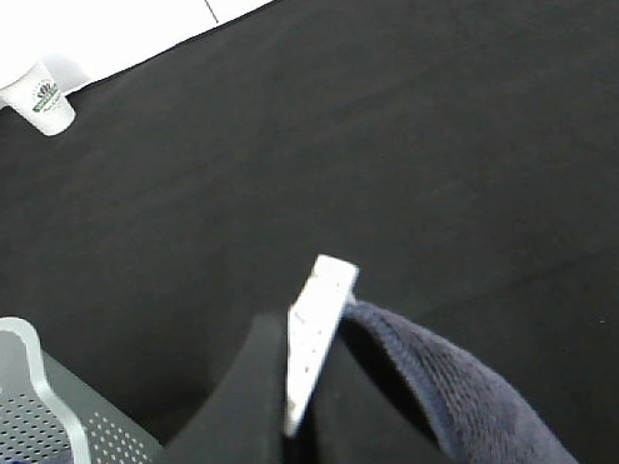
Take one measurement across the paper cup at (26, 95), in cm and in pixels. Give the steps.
Actual size: about 7.1 cm
Opposite edges: (16, 109), (46, 70)
Size in the image = sqrt((46 - 16)^2 + (109 - 70)^2) = 49 px
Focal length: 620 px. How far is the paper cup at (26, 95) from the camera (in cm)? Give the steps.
Depth = focal length * actual size / size in the image = 620 * 7.1 / 49 = 89.8 cm
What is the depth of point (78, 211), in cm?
79.4
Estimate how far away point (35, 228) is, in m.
0.804
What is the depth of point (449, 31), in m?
0.740
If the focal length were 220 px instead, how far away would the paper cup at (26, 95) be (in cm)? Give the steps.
Depth = focal length * actual size / size in the image = 220 * 7.1 / 49 = 31.9 cm
